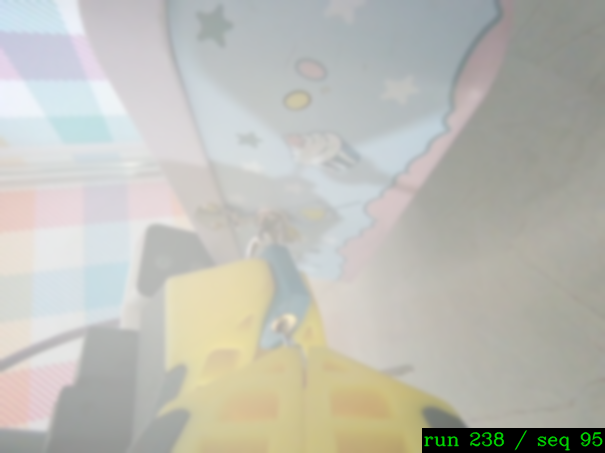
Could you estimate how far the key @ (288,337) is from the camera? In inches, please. Maybe 4.5 in.
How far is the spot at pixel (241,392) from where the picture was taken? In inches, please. That's 2.8 in.
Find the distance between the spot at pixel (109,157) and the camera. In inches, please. Approximately 30.4 in.
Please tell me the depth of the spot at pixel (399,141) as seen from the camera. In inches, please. Maybe 3.4 in.
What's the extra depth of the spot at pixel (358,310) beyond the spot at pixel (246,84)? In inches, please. Approximately 9.0 in.
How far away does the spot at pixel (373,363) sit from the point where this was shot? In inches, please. Looks like 11.3 in.
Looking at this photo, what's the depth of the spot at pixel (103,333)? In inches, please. I'd say 6.1 in.
